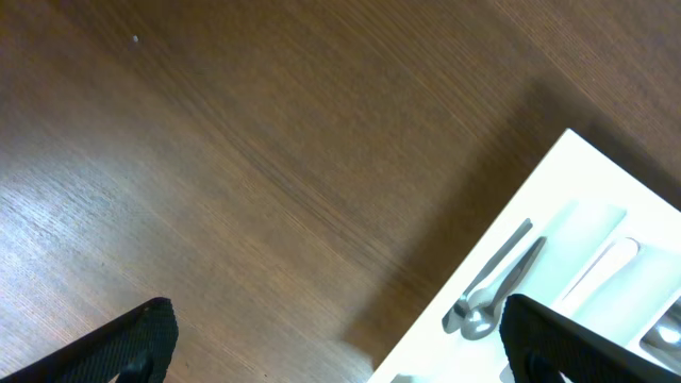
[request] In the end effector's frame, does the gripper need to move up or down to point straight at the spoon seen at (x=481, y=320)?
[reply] Down.
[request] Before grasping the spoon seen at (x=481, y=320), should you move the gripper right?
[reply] Yes.
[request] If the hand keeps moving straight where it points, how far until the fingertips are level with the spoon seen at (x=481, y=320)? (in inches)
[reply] 7.5 inches.
